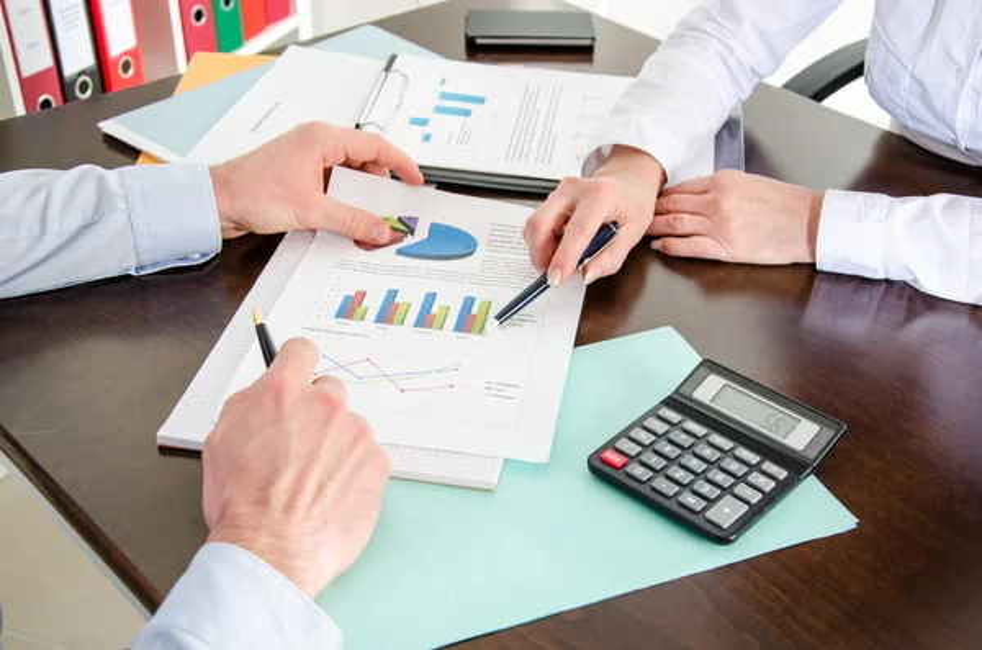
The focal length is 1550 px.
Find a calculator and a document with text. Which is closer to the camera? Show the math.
Calculator: at (716, 452), depth ≈ 92.2 cm
Document with text: at (432, 323), depth ≈ 101.9 cm
Compare the depths: 92.2 < 101.9
Closer to the camera: calculator
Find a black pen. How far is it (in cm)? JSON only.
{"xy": [544, 279], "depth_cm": 104.0}
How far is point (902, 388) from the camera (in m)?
0.997
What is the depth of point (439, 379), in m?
0.974
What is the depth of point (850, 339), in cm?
103.5
